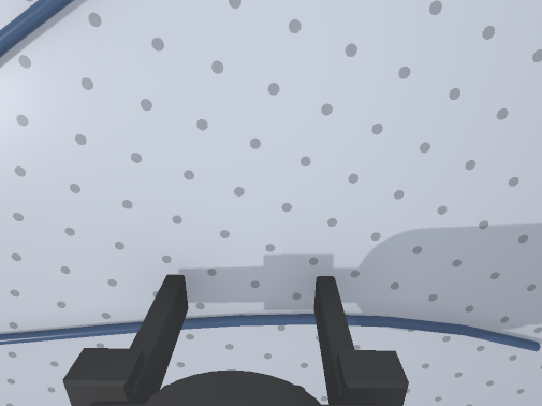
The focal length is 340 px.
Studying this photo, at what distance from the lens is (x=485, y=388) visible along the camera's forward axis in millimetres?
195

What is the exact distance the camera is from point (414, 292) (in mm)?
167

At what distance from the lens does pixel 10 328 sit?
17.5 cm

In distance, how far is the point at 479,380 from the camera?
19.2 centimetres

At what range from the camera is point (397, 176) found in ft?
0.472

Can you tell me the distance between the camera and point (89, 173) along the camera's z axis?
0.143 metres

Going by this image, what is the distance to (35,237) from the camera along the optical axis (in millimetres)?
154

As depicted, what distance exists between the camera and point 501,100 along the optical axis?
0.132m
